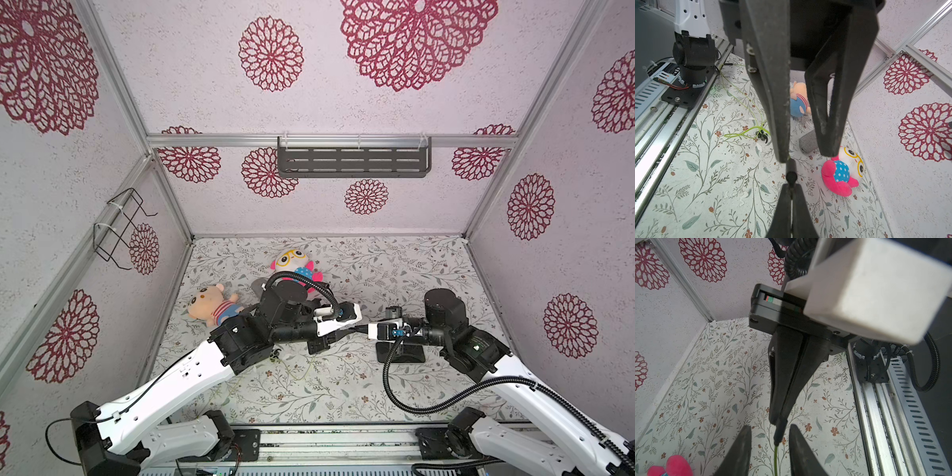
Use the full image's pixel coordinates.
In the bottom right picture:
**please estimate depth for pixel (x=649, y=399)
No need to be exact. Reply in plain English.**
It's roughly 45 cm from the lens.

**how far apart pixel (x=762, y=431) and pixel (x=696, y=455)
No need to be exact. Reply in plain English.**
I'd say 21 cm.

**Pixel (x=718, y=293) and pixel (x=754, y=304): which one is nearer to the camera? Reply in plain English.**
Pretty sure it's pixel (x=754, y=304).

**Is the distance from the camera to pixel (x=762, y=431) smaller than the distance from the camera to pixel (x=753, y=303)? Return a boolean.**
false

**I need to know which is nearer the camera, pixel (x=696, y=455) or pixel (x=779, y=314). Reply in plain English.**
Closer: pixel (x=779, y=314)

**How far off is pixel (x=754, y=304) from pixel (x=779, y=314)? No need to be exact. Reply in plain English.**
I get 2 cm.

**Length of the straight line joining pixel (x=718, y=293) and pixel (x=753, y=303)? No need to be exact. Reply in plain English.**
Roughly 73 cm in a straight line.

